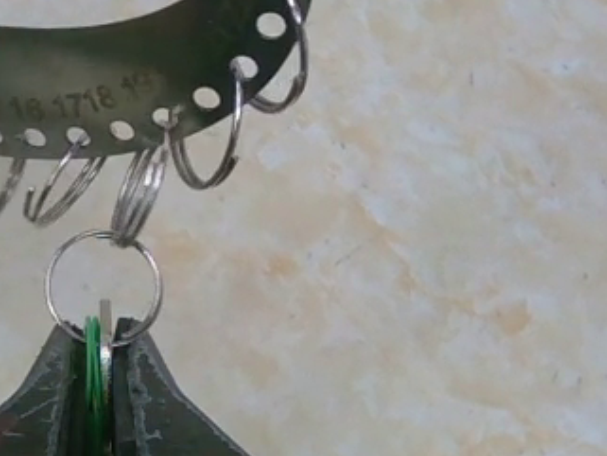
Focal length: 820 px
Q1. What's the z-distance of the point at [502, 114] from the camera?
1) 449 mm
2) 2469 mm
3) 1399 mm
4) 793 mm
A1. 1

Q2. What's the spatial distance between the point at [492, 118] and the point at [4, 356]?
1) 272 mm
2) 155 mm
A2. 1

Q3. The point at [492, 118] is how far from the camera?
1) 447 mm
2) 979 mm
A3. 1

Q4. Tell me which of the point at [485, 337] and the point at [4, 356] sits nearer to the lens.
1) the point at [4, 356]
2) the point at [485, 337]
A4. 1

